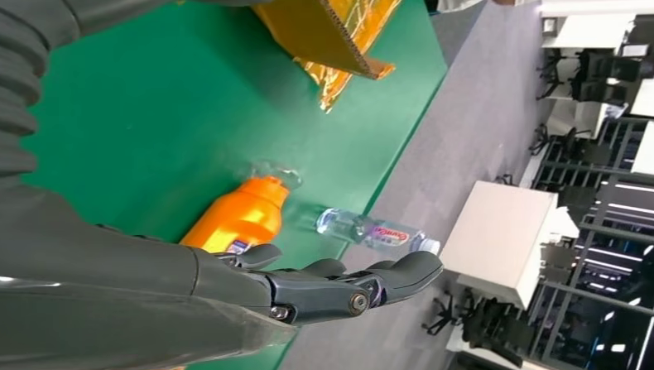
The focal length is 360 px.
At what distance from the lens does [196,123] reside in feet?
1.266

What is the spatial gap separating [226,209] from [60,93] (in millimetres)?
187

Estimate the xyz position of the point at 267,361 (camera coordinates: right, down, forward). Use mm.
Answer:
(-96, 285, 572)

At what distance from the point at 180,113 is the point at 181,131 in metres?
0.018

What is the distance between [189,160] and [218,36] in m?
0.136

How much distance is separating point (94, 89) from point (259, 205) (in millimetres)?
194

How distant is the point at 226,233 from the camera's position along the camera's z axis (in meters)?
0.404

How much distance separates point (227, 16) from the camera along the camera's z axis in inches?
14.97

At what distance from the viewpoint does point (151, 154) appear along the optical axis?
1.171 feet

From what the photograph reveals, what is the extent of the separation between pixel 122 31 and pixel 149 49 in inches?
1.00

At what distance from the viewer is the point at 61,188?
0.305 metres

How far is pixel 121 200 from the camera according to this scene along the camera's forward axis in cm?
34.5

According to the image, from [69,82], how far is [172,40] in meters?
0.099

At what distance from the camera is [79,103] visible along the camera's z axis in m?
0.300

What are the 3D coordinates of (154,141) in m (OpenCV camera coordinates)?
(-0.172, -0.043, 0.356)

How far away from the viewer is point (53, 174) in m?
0.298

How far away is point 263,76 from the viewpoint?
43.8cm

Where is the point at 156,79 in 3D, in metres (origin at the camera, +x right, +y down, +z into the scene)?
(-0.164, -0.101, 0.343)
